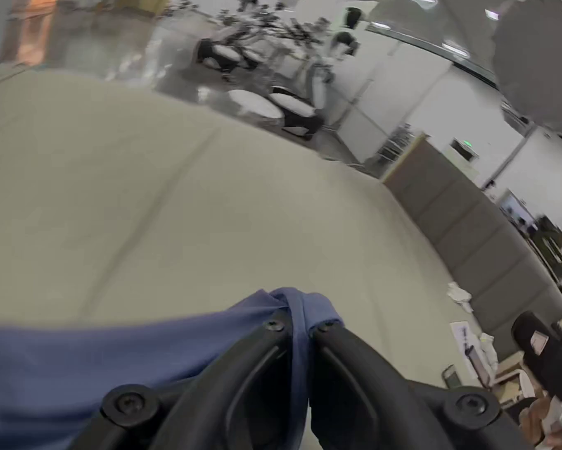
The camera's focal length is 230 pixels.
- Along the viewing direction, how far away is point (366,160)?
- 2708 mm
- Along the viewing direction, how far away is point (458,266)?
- 809 mm
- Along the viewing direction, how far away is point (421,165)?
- 1041 mm
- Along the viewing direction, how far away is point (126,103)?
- 536 mm
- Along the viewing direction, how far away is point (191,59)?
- 2901 mm
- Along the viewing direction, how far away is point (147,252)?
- 316 mm
